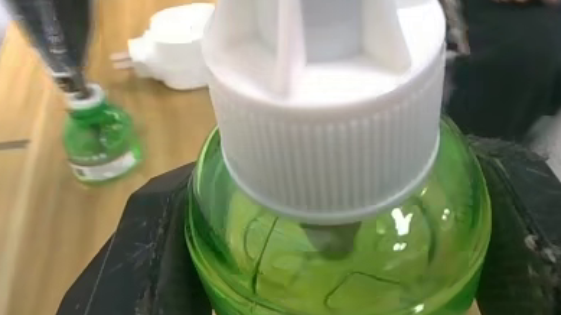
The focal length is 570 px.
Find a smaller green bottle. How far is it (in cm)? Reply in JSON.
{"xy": [100, 143], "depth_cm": 31.3}
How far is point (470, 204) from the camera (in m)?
0.074
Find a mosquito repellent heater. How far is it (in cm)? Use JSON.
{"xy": [170, 48], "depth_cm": 37.2}
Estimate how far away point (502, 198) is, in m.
0.074
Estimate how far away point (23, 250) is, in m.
0.301
